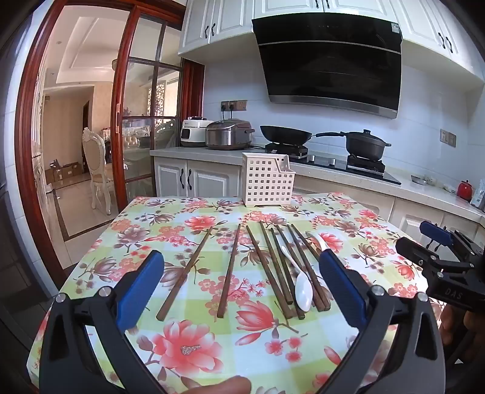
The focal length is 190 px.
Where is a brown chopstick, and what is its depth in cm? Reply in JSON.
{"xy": [287, 312], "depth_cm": 20.2}
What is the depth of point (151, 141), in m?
1.39
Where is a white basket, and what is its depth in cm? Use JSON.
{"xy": [268, 178], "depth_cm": 51.3}
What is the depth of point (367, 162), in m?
0.76
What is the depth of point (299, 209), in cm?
53.3
